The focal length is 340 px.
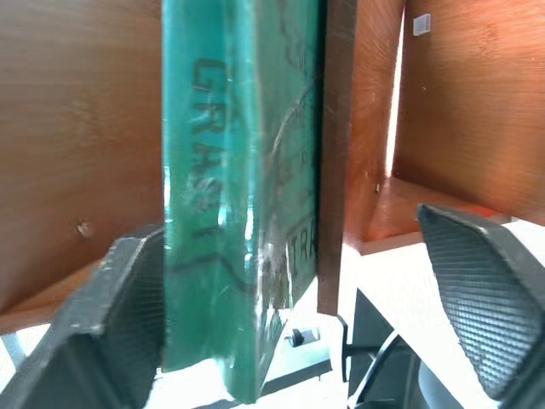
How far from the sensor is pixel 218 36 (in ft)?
0.193

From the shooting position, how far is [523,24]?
22.2cm

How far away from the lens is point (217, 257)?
0.210 feet

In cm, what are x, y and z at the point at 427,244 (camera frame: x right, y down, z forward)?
(4.6, 1.1, 10.0)

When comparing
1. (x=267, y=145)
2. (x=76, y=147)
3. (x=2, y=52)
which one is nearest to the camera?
(x=267, y=145)

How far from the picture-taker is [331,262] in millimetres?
102

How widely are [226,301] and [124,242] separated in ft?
0.092

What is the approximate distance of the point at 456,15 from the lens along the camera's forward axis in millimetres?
277

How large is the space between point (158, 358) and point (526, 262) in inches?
3.22

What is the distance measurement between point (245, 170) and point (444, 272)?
66 mm

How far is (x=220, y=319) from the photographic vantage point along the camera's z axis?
65 millimetres

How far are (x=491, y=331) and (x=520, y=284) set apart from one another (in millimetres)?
15

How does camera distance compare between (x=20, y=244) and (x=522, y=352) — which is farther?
(x=20, y=244)

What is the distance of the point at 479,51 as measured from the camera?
25.9 cm

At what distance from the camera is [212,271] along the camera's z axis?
64mm

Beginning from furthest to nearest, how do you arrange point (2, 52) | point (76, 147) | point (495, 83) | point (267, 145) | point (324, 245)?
point (495, 83), point (76, 147), point (2, 52), point (324, 245), point (267, 145)

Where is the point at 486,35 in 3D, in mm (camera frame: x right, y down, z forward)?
(162, -129, 250)

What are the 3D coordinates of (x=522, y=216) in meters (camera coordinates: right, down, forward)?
(0.184, 0.008, 0.243)

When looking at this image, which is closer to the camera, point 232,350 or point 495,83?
point 232,350

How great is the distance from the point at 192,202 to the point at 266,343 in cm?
3.3

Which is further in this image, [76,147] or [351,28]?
[76,147]

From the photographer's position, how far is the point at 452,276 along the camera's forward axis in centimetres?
8.8
